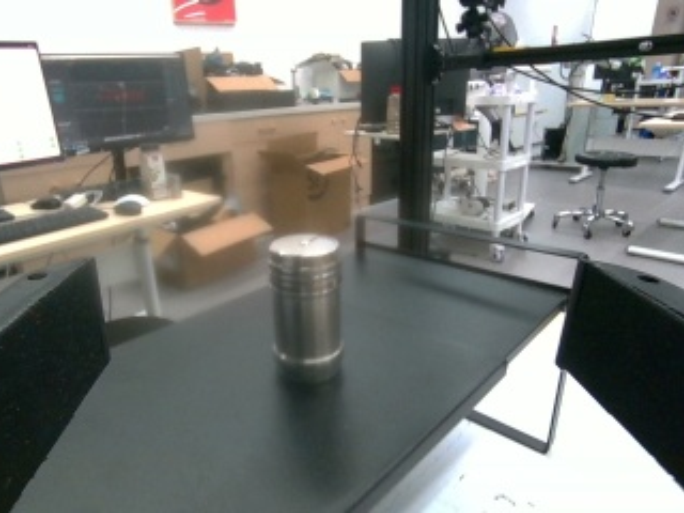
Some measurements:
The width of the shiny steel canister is 36 mm.
